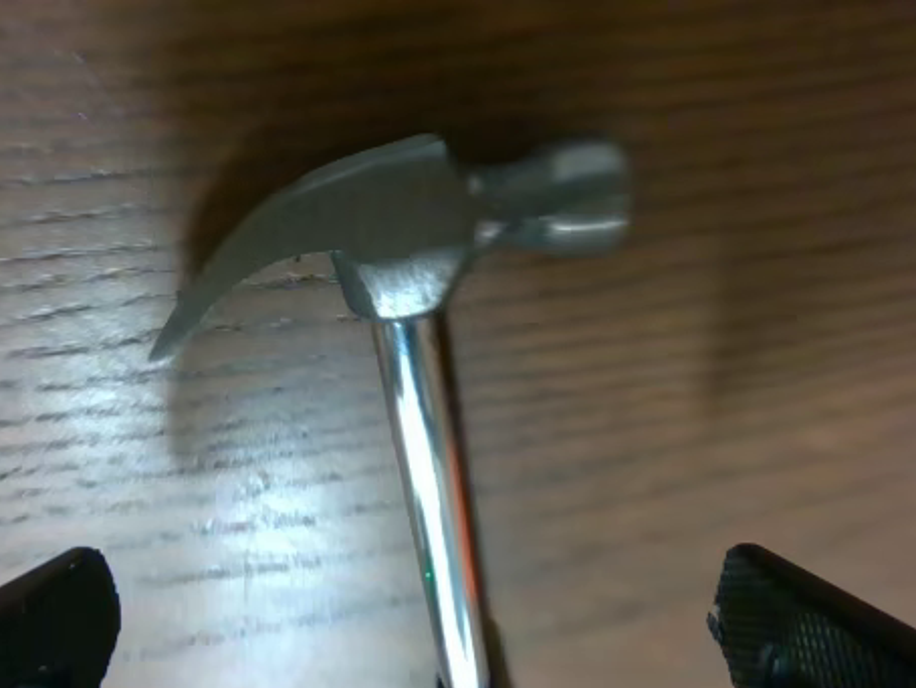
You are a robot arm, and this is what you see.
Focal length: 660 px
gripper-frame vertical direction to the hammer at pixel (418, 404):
up
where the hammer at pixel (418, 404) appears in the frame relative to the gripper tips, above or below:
above
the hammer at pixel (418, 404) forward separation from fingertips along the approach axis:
22 millimeters
